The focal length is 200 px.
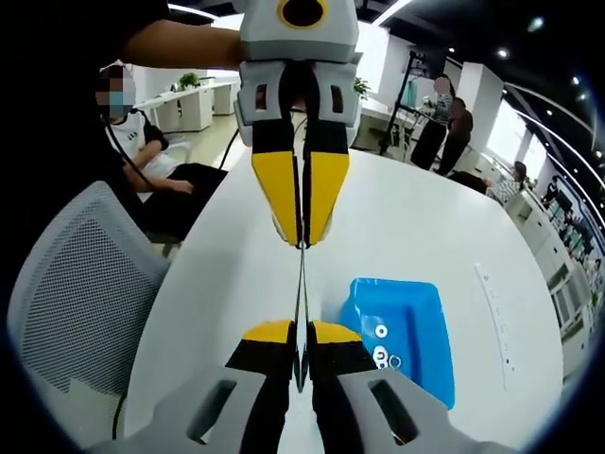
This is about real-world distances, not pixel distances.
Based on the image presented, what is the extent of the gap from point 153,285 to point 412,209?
53.0 cm

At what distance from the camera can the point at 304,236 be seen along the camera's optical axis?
9.9cm

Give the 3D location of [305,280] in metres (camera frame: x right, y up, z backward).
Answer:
(0.003, -0.065, -0.259)

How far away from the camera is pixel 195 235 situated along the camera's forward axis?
0.284 m

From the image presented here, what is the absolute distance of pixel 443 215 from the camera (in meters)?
0.435

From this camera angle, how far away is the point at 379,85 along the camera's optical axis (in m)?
3.089

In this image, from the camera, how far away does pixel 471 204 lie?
1.737ft

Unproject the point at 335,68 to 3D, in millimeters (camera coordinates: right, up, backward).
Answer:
(22, 113, -103)

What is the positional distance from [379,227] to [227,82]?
417.0cm

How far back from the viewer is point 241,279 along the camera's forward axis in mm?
247

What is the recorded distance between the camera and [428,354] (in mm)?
175

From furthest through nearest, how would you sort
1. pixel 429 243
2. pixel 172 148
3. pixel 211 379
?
pixel 172 148 > pixel 429 243 > pixel 211 379

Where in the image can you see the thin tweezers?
(301,285)

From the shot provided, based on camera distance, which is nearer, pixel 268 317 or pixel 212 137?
pixel 268 317

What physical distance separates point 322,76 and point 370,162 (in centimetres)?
52.5

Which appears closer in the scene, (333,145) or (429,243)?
(333,145)

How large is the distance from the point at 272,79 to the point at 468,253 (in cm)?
49.2

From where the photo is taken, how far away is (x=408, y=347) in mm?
198
